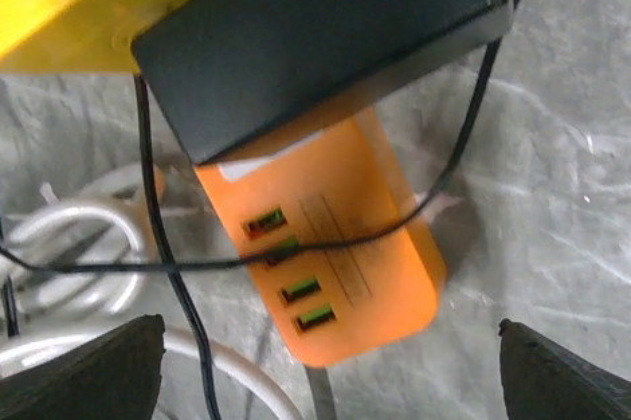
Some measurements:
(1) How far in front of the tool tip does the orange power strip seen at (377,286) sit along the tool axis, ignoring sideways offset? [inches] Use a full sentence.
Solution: The fingertips would draw level with the orange power strip seen at (377,286) after a forward move of 0.7 inches.
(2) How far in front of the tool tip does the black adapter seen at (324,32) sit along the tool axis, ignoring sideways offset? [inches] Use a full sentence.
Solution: The fingertips would draw level with the black adapter seen at (324,32) after a forward move of 0.8 inches.
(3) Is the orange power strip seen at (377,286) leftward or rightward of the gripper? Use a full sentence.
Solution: Relative to the end effector, the orange power strip seen at (377,286) falls on the right.
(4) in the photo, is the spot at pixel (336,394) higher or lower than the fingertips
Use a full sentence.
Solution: In the photo, the spot at pixel (336,394) appears lower than the fingertips.
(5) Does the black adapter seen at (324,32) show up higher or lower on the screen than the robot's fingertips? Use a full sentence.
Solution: The black adapter seen at (324,32) is higher in the frame.
